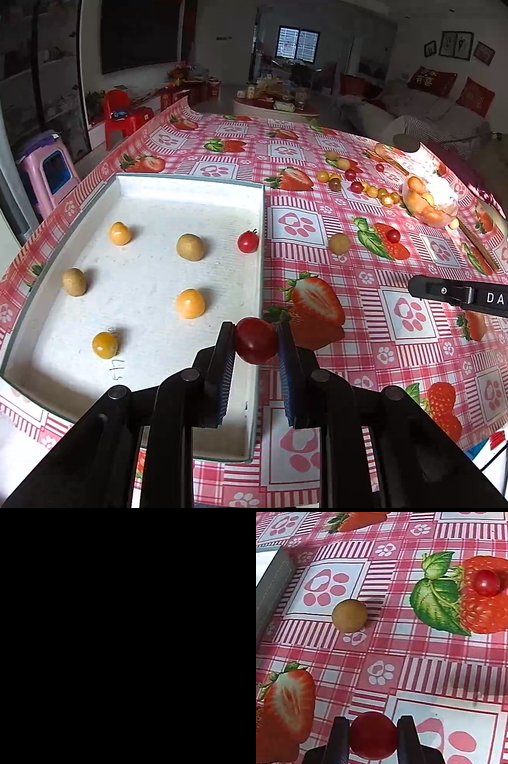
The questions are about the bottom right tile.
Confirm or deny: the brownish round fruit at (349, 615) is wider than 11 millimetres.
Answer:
yes
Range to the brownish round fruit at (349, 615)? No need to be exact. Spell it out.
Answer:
two hundred five millimetres
